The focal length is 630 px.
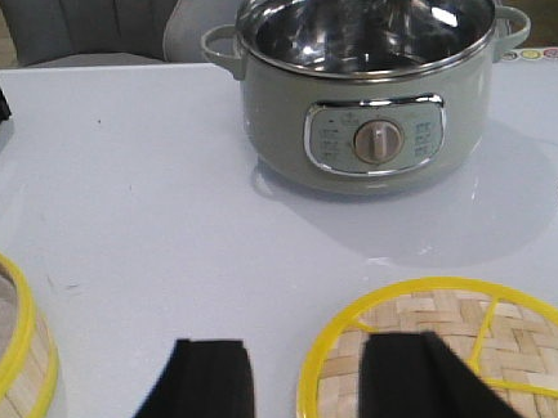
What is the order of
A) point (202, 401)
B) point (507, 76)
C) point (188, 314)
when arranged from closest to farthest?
point (202, 401) → point (188, 314) → point (507, 76)

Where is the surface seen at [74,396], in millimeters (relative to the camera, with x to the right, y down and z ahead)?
(-148, 136, 464)

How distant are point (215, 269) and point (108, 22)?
1.10 metres

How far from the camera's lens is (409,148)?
0.54 m

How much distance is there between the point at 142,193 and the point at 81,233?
0.238 ft

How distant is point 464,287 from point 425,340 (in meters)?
0.40

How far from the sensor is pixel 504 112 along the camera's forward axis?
70.1cm

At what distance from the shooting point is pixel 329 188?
1.915 ft

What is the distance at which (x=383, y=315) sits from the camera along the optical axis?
471 mm

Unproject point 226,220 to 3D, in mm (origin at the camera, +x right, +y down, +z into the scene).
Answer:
(-50, 11, 599)

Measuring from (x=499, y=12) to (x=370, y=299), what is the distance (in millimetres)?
312

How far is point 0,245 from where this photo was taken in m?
0.60

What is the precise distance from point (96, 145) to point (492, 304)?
0.46m

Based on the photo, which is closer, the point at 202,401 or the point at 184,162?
the point at 202,401

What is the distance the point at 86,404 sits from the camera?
0.46 meters

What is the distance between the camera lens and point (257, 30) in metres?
0.58

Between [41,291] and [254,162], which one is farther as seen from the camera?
[254,162]

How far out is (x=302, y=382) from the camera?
1.443 ft

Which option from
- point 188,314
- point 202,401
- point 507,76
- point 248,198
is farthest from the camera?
point 507,76

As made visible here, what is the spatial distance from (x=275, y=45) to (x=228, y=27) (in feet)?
0.27

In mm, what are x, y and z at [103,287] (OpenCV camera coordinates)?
(-149, 67, 545)

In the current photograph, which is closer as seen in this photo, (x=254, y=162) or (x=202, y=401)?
(x=202, y=401)

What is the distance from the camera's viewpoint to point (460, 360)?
0.10 metres
